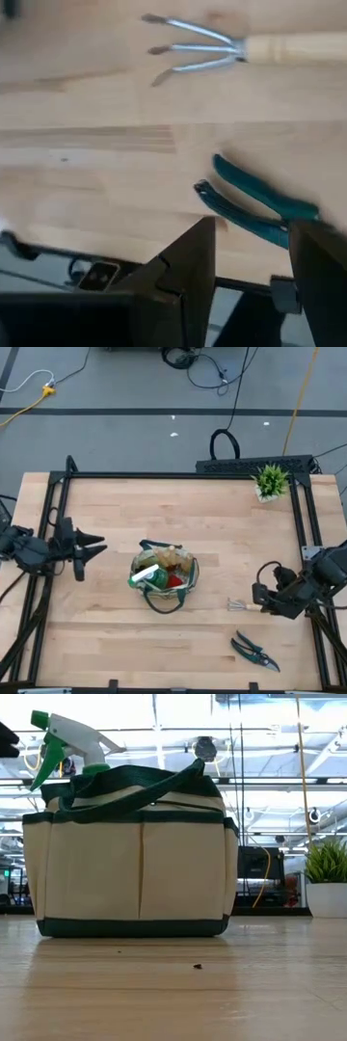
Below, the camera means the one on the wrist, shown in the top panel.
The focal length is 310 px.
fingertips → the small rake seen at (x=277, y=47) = 12 cm.
